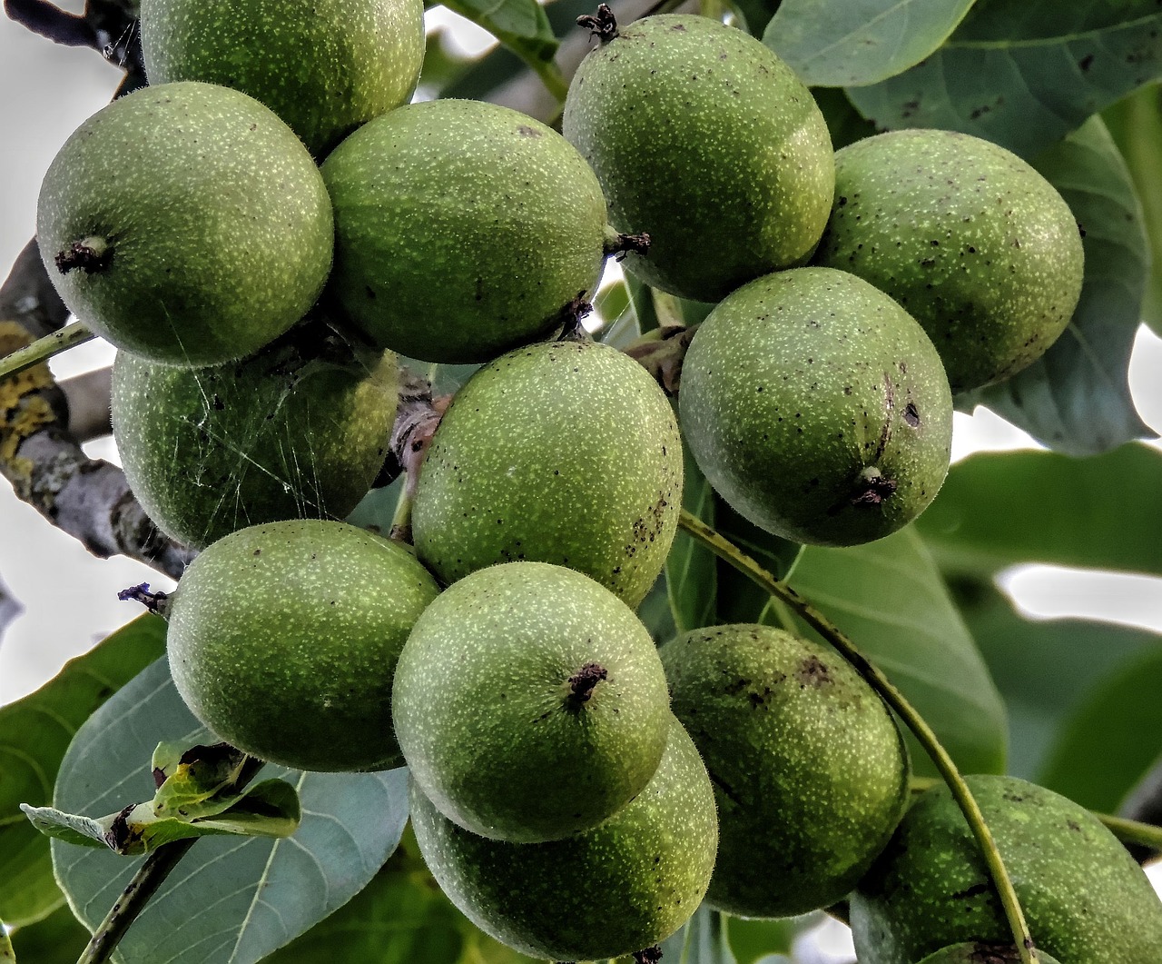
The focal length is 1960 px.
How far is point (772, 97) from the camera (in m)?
0.304
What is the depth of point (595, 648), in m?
0.248
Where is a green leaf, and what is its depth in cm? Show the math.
Location: (1102, 315)
Endpoints: (1069, 452), (1099, 117)
Apparent size = sqrt((1099 - 1069)^2 + (452 - 117)^2) = 336 px
Actual size: about 6.9 cm
Distance = focal length * actual size / apparent size = 1960 * 6.9 / 336 = 40.2 cm
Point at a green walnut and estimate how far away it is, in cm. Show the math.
Location: (585, 869)
Endpoints: (448, 897), (716, 840)
Apparent size = sqrt((716 - 448)^2 + (897 - 840)^2) = 274 px
Actual size: about 3.7 cm
Distance = focal length * actual size / apparent size = 1960 * 3.7 / 274 = 26.5 cm
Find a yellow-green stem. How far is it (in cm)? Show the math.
Location: (895, 705)
Endpoints: (683, 510), (1034, 963)
Apparent size = sqrt((1034 - 683)^2 + (963 - 510)^2) = 573 px
Actual size: about 9.1 cm
Distance = focal length * actual size / apparent size = 1960 * 9.1 / 573 = 31.1 cm
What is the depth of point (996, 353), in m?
0.315
